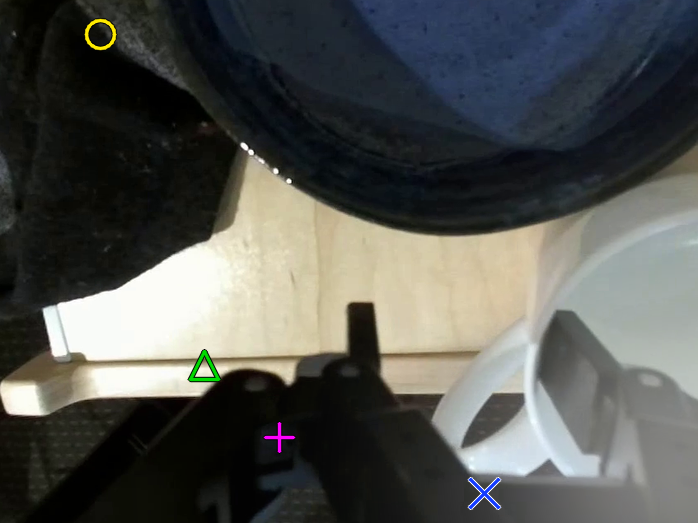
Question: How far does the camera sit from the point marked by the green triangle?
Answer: I'd say 297 mm.

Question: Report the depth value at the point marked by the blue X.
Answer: Around 80 mm.

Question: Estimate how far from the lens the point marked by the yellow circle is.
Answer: That's 220 mm.

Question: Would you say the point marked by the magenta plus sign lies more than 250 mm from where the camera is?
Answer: No

